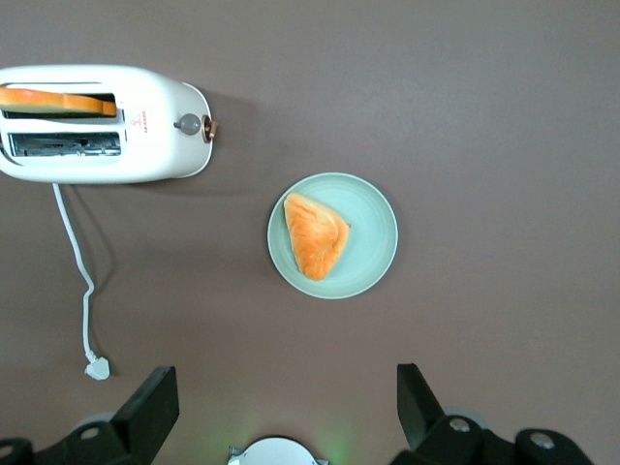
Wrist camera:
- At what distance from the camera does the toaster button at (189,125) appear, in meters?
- 0.426 meters
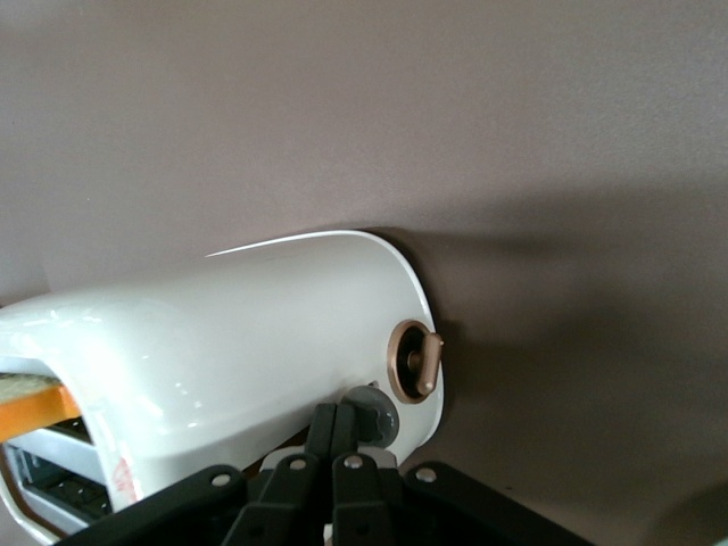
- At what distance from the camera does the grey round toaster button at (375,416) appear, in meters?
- 0.156 meters
